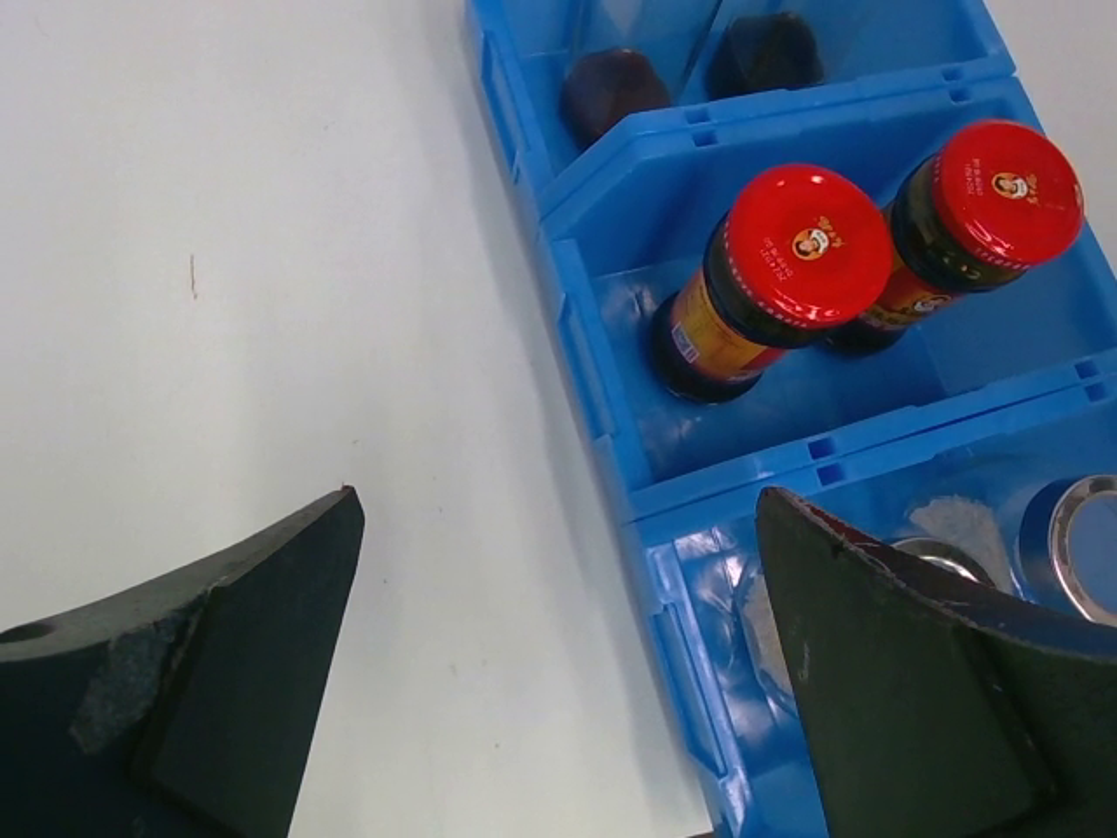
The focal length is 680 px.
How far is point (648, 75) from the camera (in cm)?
38.6
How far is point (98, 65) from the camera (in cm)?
37.9
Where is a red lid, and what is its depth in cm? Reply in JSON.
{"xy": [808, 245], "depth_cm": 25.9}
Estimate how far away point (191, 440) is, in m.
0.337
